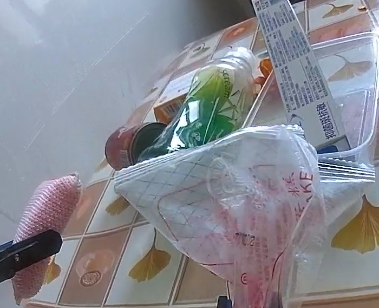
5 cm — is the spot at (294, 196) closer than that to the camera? no
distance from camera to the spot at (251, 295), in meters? 0.092 m
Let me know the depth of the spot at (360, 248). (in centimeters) 17.5 cm
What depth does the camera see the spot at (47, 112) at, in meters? 0.537 m
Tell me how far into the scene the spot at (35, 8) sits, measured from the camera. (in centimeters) 55.1 cm
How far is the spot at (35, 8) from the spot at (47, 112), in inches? 8.6 in
